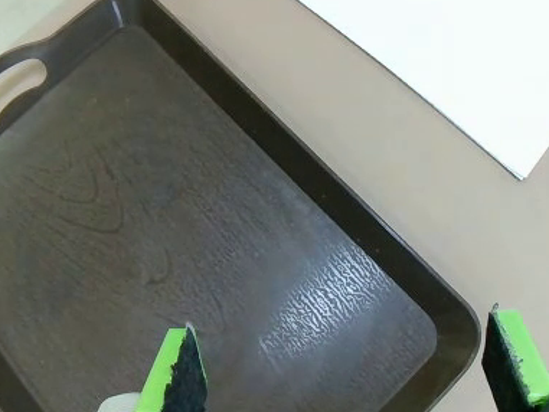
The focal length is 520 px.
For this image, determine the depth of the white sheet at (438, 5). Use mm. Answer in a sentence.
The distance from the camera to the white sheet at (438, 5) is 409 millimeters.
Farther one, the point at (111, 90) or the point at (337, 383)? Answer in a sentence.
From the camera's viewpoint, the farther of the point at (111, 90) and the point at (337, 383) is the point at (111, 90).
Roughly how far is the point at (68, 182) from the white sheet at (438, 5) in the actual scene (mm)? Answer in a sentence.
The point at (68, 182) and the white sheet at (438, 5) sit about 336 millimeters from each other.
Camera-to-point at (270, 310) range (mm)? Answer in a sentence.
By my estimate, the point at (270, 310) is 350 millimeters from the camera.
Need depth of the point at (431, 146) from the camera. Use mm. Answer in a sentence.
Relative to the camera, the point at (431, 146) sits at a depth of 379 millimeters.
What's the as-the-crow-flies distance from the point at (270, 310) to the point at (431, 249) (mm)? Answer in a sentence.
Going straight from the point at (270, 310) to the point at (431, 249) covers 122 millimeters.
